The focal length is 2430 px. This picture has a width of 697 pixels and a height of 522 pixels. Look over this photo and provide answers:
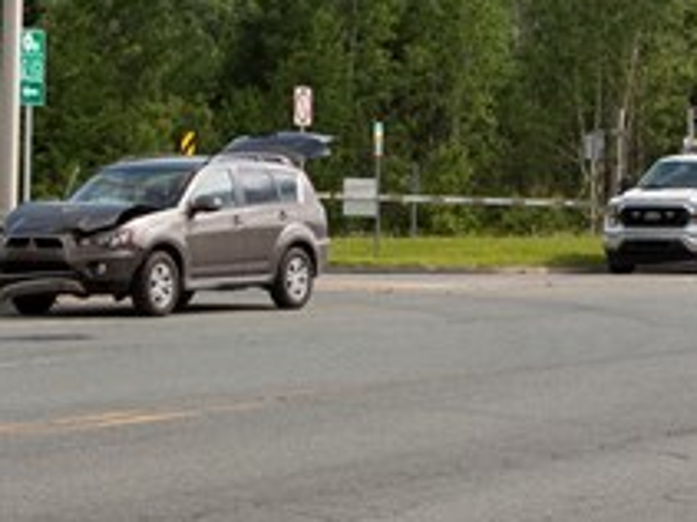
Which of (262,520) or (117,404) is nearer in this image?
(262,520)

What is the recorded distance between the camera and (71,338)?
2262 centimetres

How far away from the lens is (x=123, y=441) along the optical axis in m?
14.2

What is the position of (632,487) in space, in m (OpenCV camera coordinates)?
(1.48, 1.18, 12.73)

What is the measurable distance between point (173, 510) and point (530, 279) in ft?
82.1

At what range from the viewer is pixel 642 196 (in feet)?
125

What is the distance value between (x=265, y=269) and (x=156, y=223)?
1.83 m

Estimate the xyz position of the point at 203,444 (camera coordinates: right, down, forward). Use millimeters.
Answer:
(-846, 1066, 14128)

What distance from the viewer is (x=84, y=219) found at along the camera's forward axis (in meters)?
25.7

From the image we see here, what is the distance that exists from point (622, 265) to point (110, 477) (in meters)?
26.5

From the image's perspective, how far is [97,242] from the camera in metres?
25.5

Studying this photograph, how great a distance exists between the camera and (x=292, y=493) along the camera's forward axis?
39.8ft

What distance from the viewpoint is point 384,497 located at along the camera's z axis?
1210 centimetres

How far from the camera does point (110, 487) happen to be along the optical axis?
12.2 m

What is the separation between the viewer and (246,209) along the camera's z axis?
89.1ft

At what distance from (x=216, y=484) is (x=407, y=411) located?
3954 mm

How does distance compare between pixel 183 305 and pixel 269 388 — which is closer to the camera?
pixel 269 388

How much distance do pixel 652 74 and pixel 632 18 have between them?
321 centimetres

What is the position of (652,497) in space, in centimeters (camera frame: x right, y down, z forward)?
(154, 119, 1236)

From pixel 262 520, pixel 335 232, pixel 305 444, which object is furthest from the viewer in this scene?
pixel 335 232

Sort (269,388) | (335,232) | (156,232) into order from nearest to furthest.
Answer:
1. (269,388)
2. (156,232)
3. (335,232)

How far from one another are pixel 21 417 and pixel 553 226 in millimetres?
63634
